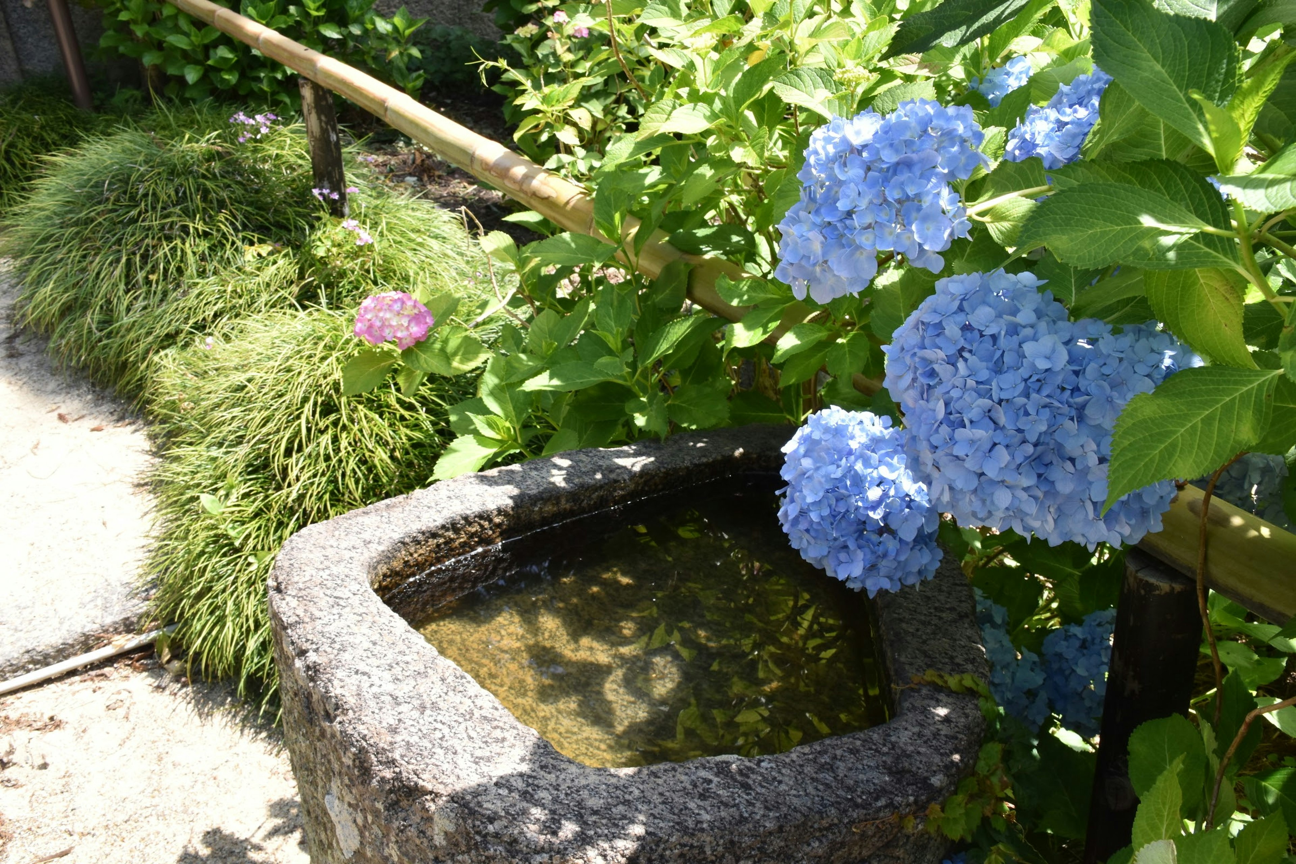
Looking at the hydrangea leaf located at <1124, 230> and the ornamental grass clump located at <268, 470>, the camera sits closer to the hydrangea leaf.
The range from the camera to the blue hydrangea flower located at <1025, 409> is 94 cm.
Of the spot at pixel <611, 655> and the spot at pixel <11, 680>, the more distant from the viewpoint is the spot at pixel <11, 680>.
The estimated distance from the spot at pixel <611, 655> to the ornamental grass clump located at <268, 470> is 95 cm.
